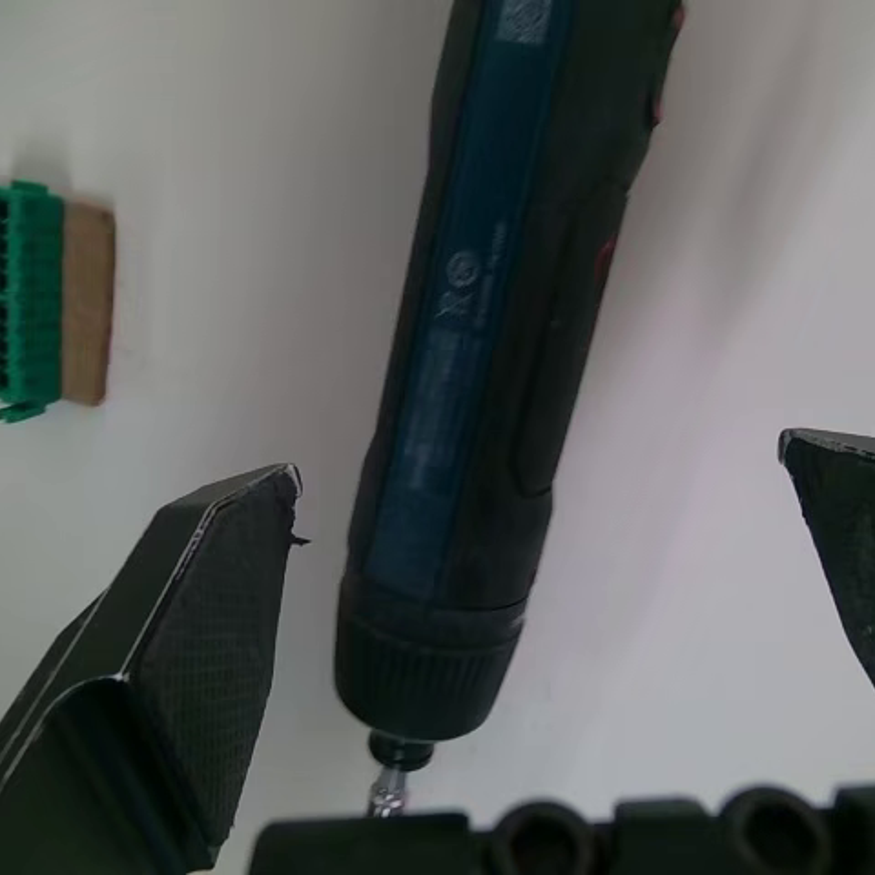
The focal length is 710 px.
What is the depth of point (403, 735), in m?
0.128
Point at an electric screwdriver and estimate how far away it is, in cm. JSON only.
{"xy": [547, 104], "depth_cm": 10.1}
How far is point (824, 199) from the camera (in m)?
0.126
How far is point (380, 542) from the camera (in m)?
0.121
